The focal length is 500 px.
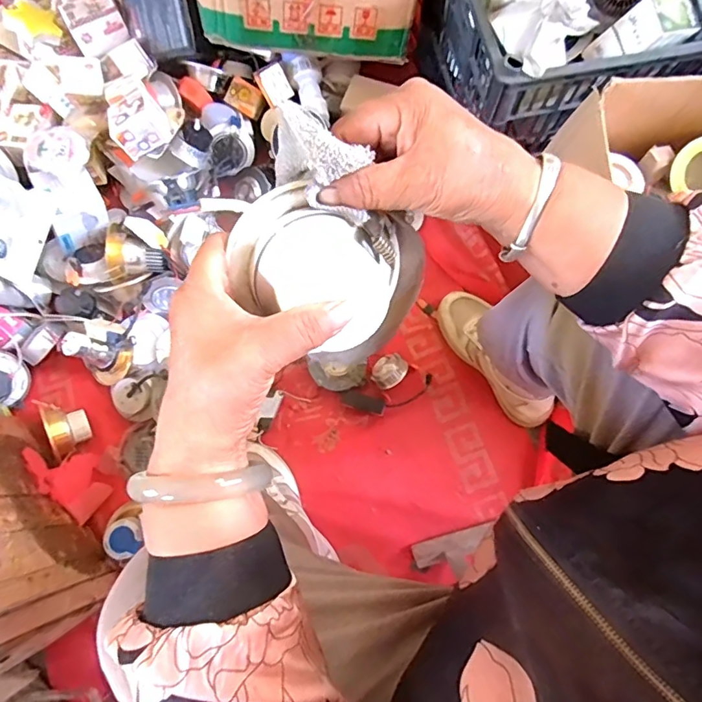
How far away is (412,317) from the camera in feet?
2.769

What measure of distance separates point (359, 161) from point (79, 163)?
67.0 centimetres

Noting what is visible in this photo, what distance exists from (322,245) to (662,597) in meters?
0.230

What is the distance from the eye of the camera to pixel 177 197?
0.780m

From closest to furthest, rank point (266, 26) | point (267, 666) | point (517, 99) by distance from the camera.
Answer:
point (267, 666), point (517, 99), point (266, 26)

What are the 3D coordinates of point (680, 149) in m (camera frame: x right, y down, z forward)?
(0.489, -0.300, 0.737)

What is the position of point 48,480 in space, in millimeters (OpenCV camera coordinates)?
(-424, 181, 697)

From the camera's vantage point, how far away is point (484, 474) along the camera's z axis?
0.769 metres

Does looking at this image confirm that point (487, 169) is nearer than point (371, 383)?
Yes

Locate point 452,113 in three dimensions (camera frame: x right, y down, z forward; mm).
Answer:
(52, -121, 252)

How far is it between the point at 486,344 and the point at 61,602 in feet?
2.030

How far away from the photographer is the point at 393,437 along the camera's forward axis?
0.792 metres

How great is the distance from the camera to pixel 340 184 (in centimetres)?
26.8

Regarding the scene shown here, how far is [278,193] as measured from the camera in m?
0.272

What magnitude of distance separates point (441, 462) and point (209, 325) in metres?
0.599

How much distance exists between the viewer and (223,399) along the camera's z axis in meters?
0.244

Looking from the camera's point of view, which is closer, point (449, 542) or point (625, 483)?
point (625, 483)

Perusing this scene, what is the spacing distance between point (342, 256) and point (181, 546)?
6.76 inches

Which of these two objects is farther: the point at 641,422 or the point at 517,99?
the point at 517,99

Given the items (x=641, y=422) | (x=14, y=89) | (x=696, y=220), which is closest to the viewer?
(x=696, y=220)

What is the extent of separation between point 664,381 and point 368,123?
0.241m

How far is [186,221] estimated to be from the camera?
790 millimetres

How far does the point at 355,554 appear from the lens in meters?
0.754
